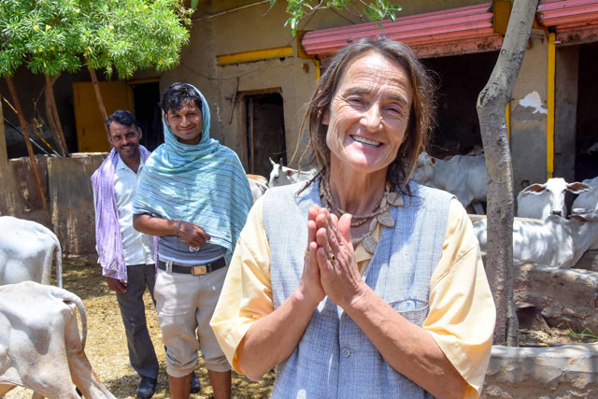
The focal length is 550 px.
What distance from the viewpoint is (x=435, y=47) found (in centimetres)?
713

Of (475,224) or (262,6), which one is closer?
(475,224)

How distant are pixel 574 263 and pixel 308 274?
476cm

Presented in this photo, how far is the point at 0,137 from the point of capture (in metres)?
7.12

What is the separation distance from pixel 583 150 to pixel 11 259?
33.7 ft

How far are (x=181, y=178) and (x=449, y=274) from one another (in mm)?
2317

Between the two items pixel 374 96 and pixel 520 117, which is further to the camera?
pixel 520 117

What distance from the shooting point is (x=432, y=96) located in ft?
5.54

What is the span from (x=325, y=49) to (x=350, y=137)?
6634 millimetres

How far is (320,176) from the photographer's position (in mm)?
1685

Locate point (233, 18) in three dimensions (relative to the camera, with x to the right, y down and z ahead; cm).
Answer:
(-114, -314, 957)

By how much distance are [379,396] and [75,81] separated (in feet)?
38.6

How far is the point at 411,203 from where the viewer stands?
1.52m

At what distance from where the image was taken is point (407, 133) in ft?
5.41

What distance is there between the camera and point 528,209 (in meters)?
6.77

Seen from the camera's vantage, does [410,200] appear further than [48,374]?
No

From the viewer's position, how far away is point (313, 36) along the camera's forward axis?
7988mm

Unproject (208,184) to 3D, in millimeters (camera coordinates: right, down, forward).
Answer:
(-553, -92, 3387)

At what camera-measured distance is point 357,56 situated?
5.03ft

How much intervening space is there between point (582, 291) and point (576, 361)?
1.28 m

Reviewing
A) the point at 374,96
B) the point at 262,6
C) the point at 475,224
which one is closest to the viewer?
the point at 374,96

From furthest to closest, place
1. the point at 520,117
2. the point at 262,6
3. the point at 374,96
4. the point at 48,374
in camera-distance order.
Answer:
the point at 262,6, the point at 520,117, the point at 48,374, the point at 374,96

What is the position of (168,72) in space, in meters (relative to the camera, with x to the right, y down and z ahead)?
(-2.55, -2.48, 10.80)
